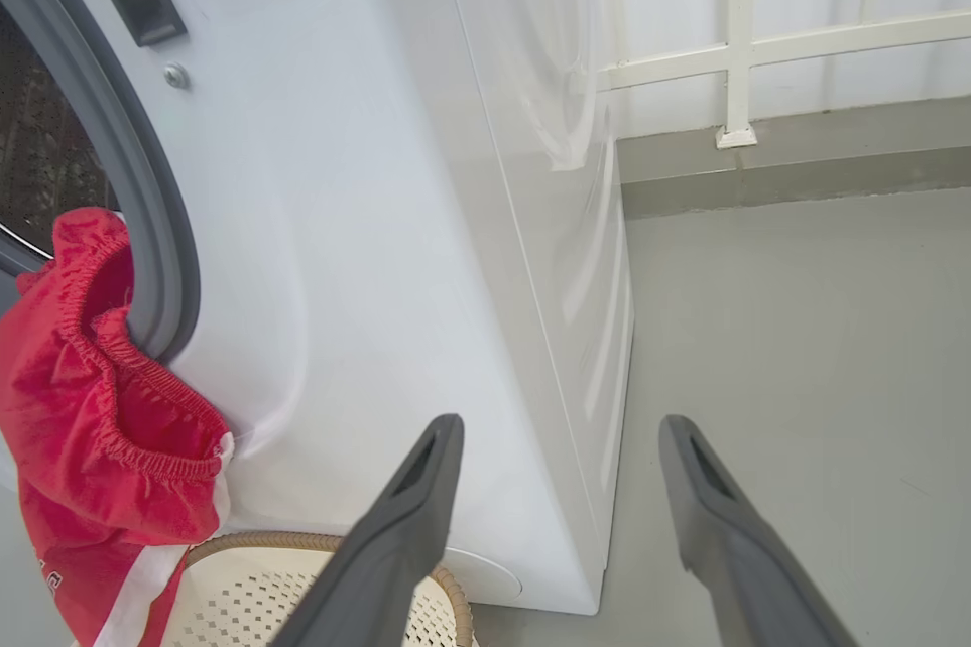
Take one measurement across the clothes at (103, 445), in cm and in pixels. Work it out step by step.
True span ≈ 12.0 cm
Opposite edges: (18, 474), (215, 408)
Span in the image = sqrt((215 - 18)^2 + (474 - 408)^2) = 208 px
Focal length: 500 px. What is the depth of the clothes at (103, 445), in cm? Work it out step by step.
Depth = focal length * true span / span in the image = 500 * 12.0 / 208 = 28.8 cm
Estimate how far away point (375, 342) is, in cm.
23.0
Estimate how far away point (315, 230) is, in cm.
19.4
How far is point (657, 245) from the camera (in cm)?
85.9
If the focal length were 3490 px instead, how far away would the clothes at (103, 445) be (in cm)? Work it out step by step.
Depth = focal length * true span / span in the image = 3490 * 12.0 / 208 = 201.3 cm
